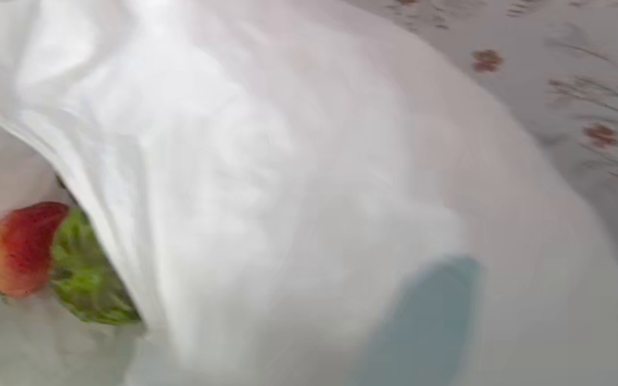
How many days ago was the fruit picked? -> The photo can't tell that
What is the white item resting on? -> A pale flower-patterned surface
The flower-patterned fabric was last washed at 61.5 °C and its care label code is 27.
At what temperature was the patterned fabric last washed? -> It was last washed at 61.5 °C.
Quick one: how much further out is the spot at pixel (580, 24) than the bag near (229, 133)? -> The spot at pixel (580, 24) sits 26.4 cm further back.
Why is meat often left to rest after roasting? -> So its juices redistribute
How far apart are the spot at pixel (23, 31) and the red strawberry near (23, 250) in real space, point to point? -> 24.0 cm
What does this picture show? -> A white plastic bag with a red strawberry visible in its opening, lying on a pale flower-patterned surface, with a blue-green gripper tip in front.
